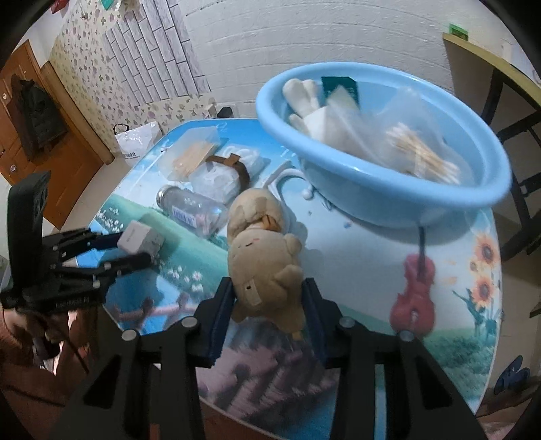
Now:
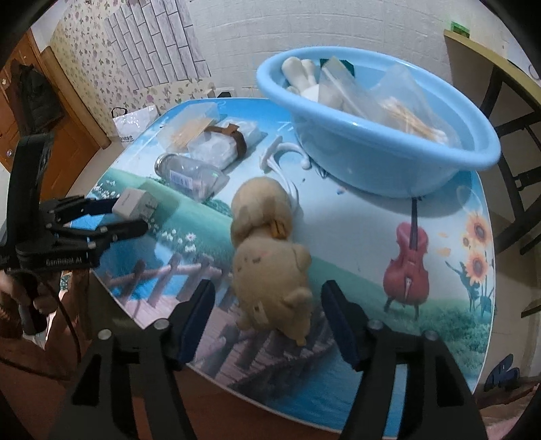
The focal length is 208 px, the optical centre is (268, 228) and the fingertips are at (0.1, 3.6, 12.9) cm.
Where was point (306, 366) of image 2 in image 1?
[314, 400]
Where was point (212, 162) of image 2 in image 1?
[215, 196]
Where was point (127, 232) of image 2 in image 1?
[131, 267]
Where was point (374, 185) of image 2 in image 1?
[381, 218]
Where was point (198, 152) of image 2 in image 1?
[201, 184]
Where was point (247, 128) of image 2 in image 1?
[249, 157]
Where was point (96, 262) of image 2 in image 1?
[103, 299]
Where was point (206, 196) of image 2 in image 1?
[211, 232]
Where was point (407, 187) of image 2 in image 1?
[415, 218]
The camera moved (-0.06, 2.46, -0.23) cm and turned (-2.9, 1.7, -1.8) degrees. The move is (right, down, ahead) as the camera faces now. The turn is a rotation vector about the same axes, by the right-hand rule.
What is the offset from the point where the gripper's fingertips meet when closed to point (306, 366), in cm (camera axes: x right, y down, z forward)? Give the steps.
Match in image 1: (314, 400)
Lens distortion: too large to triangulate
Depth ≈ 11.9 cm
Right of the camera ≈ 2.6 cm
Down from the camera ≈ 9.5 cm
From the fingertips = (right, down, depth) − fingertips = (2.6, 9.5, 11.9) − (0.1, 3.6, 12.9) = (2.5, 5.9, -1.0) cm
Between the fingers? no
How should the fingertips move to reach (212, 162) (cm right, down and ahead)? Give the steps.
Match in image 1: (215, 196)
Lens distortion: too large to triangulate
Depth ≈ 20.2 cm
Right of the camera ≈ -5.8 cm
Down from the camera ≈ -6.8 cm
From the fingertips = (right, down, depth) − fingertips = (-5.8, -6.8, 20.2) − (0.1, 3.6, 12.9) = (-5.9, -10.4, 7.3) cm
Between the fingers? no
